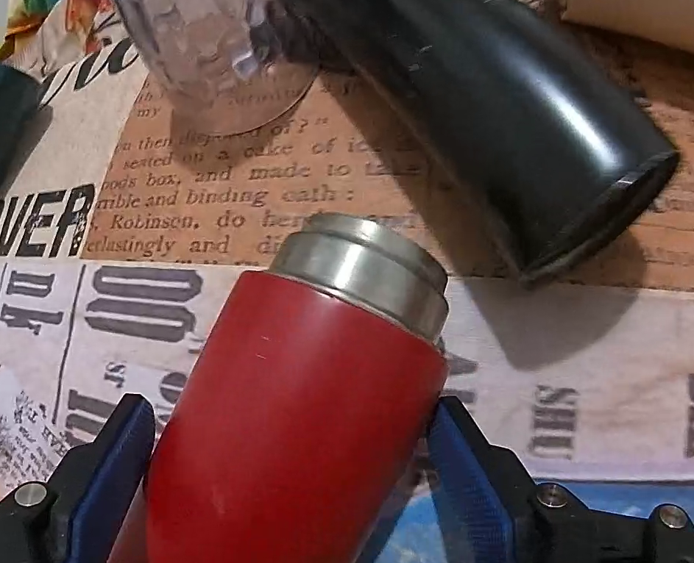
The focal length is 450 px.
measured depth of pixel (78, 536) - 0.06 metres.
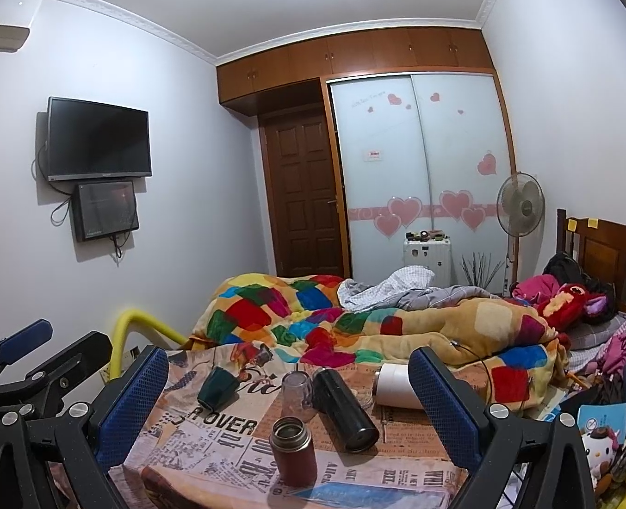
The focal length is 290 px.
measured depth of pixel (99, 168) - 1.12 metres.
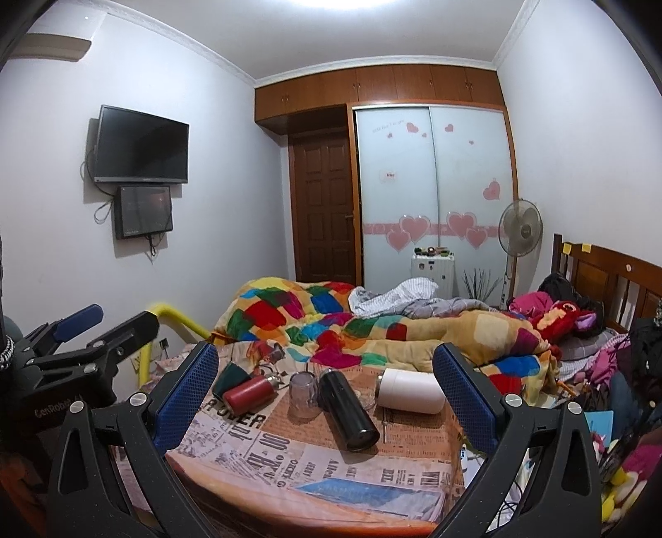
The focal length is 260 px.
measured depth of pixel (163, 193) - 1.29 metres.
